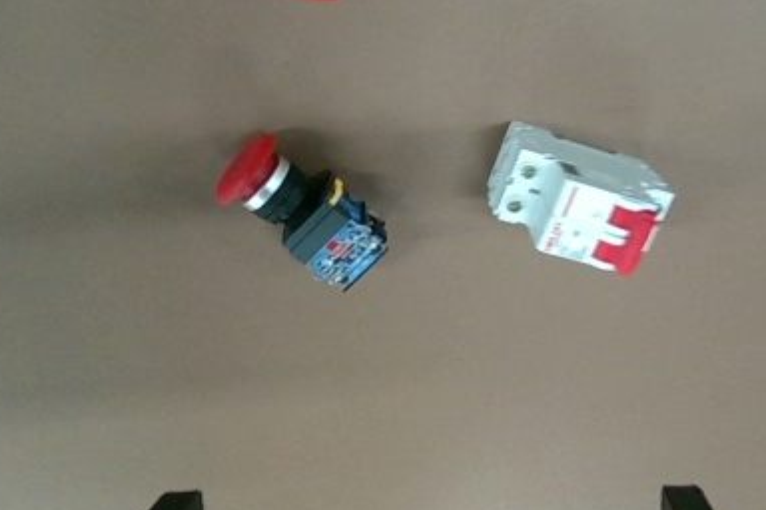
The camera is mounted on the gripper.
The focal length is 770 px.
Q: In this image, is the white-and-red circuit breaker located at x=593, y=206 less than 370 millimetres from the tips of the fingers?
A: yes
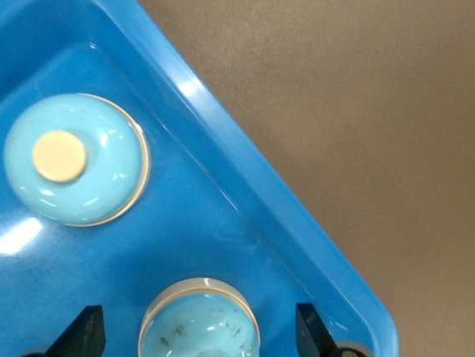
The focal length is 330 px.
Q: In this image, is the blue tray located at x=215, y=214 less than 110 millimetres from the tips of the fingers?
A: yes
